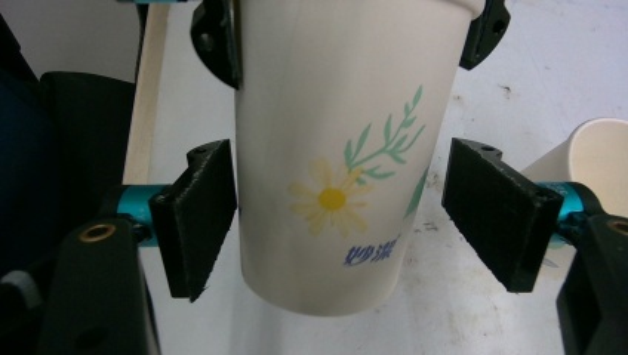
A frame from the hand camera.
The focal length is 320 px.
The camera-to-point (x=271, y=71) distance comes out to 60 millimeters.
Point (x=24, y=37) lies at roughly 862 millimeters from the camera.
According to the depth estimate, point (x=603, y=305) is 51 millimeters from the camera.
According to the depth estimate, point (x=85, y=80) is 300 millimeters from the camera.
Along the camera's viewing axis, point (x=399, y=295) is 177 millimeters out.
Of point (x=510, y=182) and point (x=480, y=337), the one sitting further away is point (x=480, y=337).
